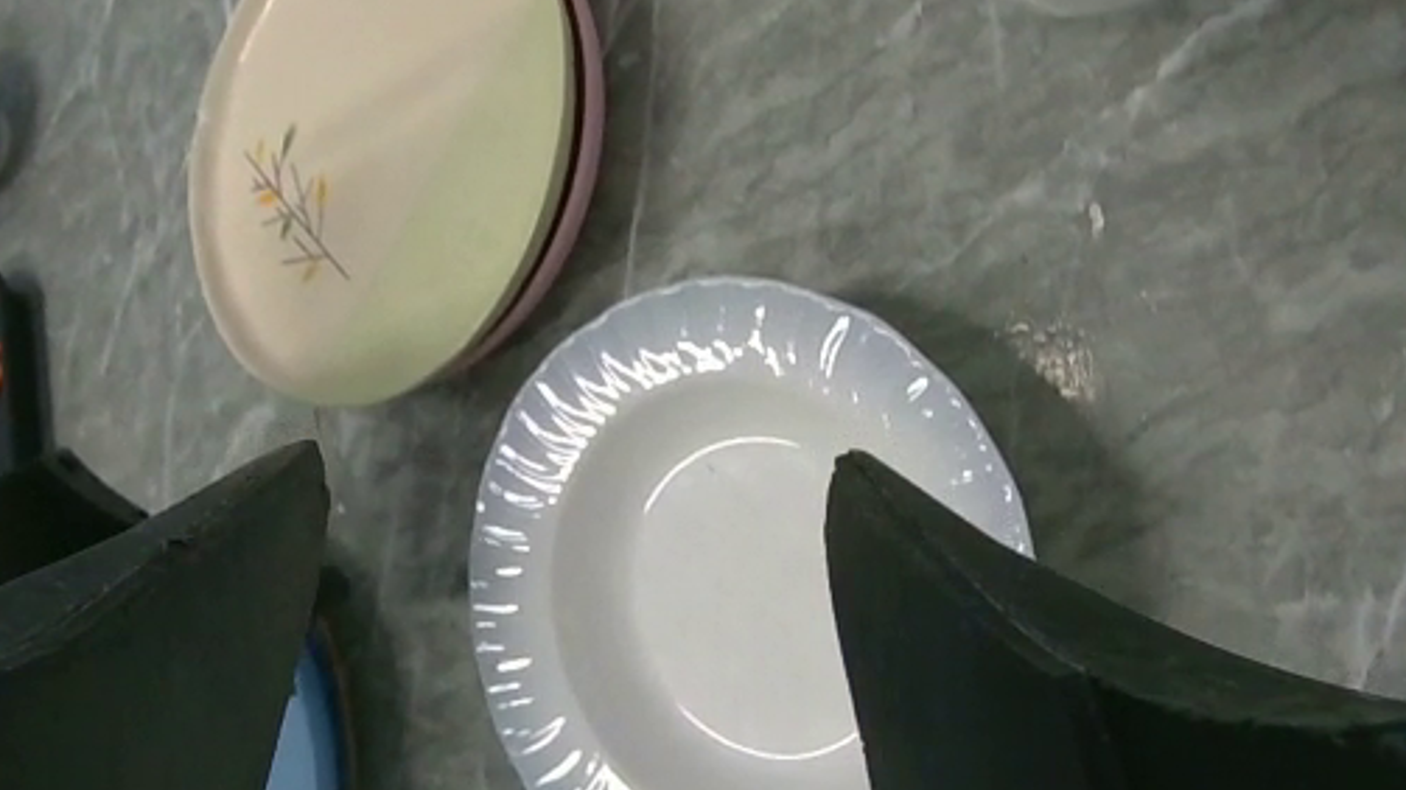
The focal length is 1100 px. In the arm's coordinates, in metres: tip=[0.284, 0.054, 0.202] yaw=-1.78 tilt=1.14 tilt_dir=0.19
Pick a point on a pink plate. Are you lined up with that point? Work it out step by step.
Pink plate: at (592, 127)
Going straight down, the gripper lands at: (987, 468)
Error right in the image ≈ -0.138 m
Error up in the image ≈ 0.114 m
Image right, in the arm's axes = (cos(yaw), sin(yaw)) = (cos(-1.78), sin(-1.78)) = (-0.208, -0.978)
Image up, in the arm's axes = (-sin(yaw), cos(yaw)) = (0.978, -0.208)
Move = error right × image right + error up × image up = -0.138 × (-0.208, -0.978) + 0.114 × (0.978, -0.208) = (0.140, 0.111) m
New position = tip + move = (0.284, 0.054) + (0.140, 0.111) = (0.424, 0.165) m
Distance to move = √(0.140² + 0.111²) = 0.179 m
Lined up (within 0.02 m)? 0.179 ≥ 0.02, so no
